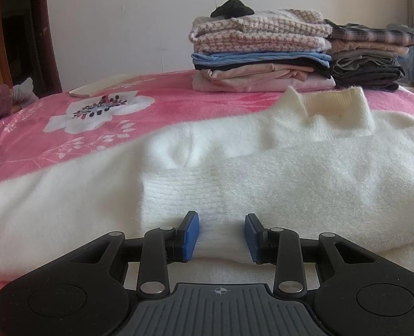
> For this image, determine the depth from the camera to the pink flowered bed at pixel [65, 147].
Approx. 30.9cm
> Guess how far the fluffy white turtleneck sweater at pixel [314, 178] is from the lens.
Approx. 17.8cm
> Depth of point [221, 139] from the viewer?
Approx. 25.6cm
